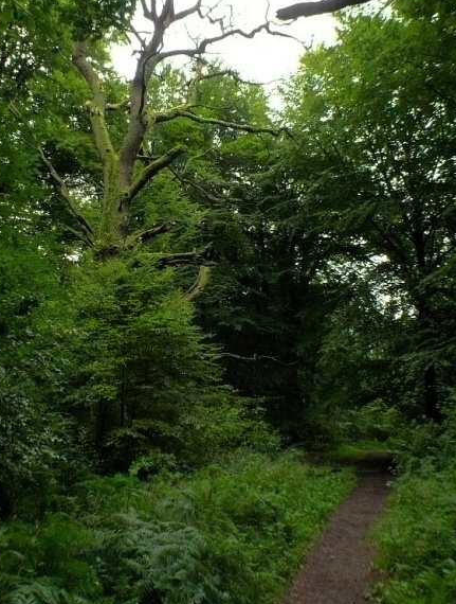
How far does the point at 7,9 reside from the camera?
10.0ft

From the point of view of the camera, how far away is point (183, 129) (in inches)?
630

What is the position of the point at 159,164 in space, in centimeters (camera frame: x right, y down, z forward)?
(-184, -368, 1183)

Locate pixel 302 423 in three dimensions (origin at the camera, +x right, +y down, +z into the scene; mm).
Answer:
(2848, 4649, 18186)

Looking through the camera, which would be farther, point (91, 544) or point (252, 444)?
point (252, 444)

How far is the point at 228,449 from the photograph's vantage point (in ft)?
33.7

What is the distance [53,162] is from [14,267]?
44.8ft

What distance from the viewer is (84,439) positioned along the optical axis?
8142 mm

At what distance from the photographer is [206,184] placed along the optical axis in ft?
57.5

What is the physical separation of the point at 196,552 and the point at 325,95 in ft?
37.0

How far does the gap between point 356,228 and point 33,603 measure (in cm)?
822

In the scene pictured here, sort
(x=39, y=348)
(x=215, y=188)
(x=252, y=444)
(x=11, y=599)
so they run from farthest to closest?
(x=215, y=188)
(x=252, y=444)
(x=39, y=348)
(x=11, y=599)

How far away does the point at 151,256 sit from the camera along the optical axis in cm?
1044

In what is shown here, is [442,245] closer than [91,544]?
No

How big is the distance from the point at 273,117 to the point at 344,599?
18.1m

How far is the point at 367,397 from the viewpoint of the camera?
554 inches

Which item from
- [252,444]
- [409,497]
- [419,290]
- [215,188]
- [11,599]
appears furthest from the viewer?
[215,188]

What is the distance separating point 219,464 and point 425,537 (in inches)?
177

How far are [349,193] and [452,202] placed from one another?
3323mm

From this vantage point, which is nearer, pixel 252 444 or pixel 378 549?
pixel 378 549

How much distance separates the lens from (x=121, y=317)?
915 cm

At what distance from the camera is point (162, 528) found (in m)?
5.46

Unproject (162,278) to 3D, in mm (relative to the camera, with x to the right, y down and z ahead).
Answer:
(-1461, -543, 9993)
